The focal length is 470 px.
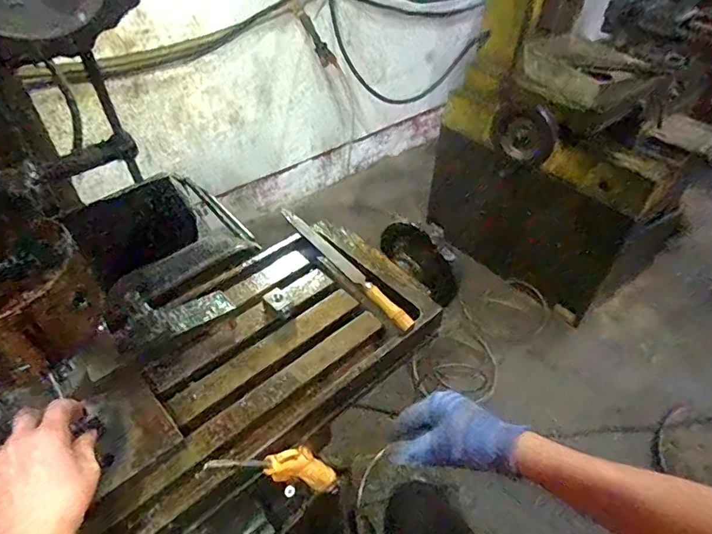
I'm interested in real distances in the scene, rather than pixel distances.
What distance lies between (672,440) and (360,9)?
1.832m

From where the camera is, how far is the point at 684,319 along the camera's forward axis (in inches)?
59.01

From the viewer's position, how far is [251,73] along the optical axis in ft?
5.522

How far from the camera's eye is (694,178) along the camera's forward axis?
1301 mm

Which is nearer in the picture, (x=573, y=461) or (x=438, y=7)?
(x=573, y=461)

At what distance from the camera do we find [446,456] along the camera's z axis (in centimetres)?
44.4

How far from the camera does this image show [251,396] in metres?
0.502

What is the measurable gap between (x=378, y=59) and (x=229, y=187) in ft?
2.830

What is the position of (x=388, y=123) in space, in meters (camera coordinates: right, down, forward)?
(0.155, -0.688, 2.266)

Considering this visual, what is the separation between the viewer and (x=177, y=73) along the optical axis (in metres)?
1.510

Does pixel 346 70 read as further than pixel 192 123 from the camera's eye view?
Yes

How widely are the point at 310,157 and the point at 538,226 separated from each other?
1082 mm

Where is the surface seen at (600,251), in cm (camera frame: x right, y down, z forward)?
(77.5, -4.9, 151.2)

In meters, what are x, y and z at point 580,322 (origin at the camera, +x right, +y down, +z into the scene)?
(0.794, 0.198, 1.687)

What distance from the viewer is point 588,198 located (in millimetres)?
1326

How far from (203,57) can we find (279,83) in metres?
0.318

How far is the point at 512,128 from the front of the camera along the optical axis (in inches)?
44.20

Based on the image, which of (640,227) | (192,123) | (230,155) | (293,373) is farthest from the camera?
(230,155)

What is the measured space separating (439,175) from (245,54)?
83.7cm

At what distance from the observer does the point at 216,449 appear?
469 millimetres

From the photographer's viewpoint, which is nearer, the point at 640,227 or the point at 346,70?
the point at 640,227

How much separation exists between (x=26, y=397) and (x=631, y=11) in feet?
4.774

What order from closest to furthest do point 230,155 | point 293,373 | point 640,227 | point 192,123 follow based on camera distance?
point 293,373
point 640,227
point 192,123
point 230,155
